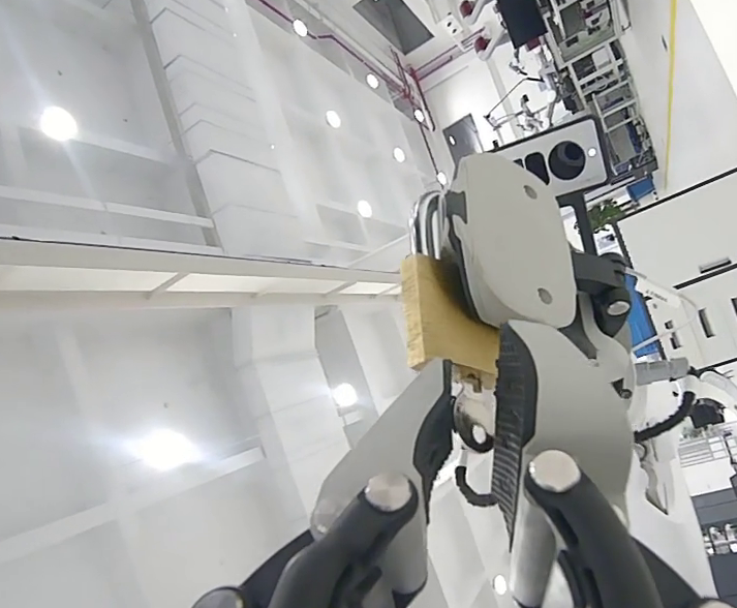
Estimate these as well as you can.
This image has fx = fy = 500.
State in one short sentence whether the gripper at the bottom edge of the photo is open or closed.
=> The gripper is partly open.
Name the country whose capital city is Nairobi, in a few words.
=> Kenya
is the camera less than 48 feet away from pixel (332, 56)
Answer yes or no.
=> yes
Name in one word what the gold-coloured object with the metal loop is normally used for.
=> Locking
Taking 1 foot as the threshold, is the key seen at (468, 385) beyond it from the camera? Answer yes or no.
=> no
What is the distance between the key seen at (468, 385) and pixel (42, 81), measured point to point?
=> around 15.2 feet
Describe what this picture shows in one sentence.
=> Robot grippers handle a brass padlock with a key in it, in a bright white room with ceiling lights and equipment in the background.
